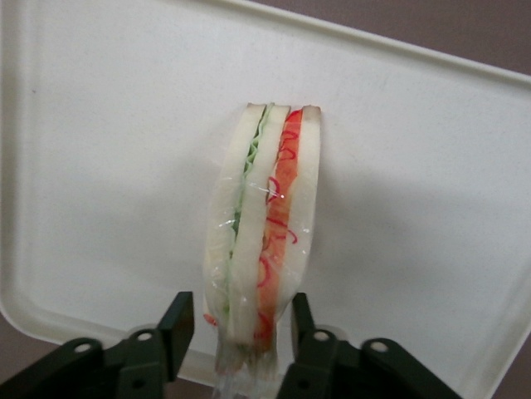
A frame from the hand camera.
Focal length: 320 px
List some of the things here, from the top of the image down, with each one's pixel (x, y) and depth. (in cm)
1. white plastic tray: [119, 118], 21.1 cm
2. wrapped sandwich: [261, 217], 15.4 cm

